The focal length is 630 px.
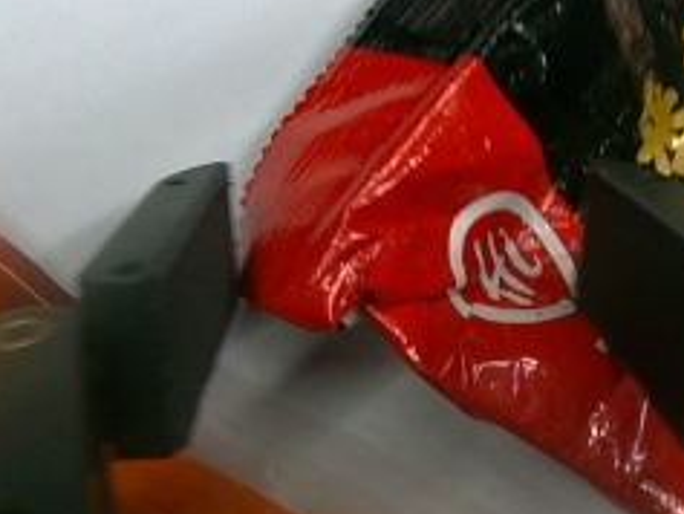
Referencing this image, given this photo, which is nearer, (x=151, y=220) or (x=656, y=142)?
(x=151, y=220)

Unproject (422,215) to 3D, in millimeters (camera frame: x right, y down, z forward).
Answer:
(12, -6, 95)

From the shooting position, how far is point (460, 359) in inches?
3.63

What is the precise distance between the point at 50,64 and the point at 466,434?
4.07 inches

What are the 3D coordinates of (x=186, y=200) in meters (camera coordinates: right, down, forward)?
(-0.021, -0.008, 0.086)

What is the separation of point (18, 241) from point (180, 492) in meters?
0.050

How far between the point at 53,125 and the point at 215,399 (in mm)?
58

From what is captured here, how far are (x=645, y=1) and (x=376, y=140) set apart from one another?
68mm

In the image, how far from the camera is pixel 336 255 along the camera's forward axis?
0.288 feet

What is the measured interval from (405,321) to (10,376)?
0.050 meters

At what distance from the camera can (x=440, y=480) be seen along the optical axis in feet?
0.365

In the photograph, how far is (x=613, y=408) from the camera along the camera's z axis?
90 millimetres

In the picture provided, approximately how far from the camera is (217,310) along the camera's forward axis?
88 mm

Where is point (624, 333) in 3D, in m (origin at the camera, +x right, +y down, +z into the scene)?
(0.040, 0.011, 0.086)

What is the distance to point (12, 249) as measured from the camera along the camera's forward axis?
106mm

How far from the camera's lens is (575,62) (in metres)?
0.109

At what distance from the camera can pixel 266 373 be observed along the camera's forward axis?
111mm

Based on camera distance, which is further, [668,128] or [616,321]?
[668,128]

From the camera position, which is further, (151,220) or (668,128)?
(668,128)

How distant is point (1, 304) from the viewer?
0.097 meters
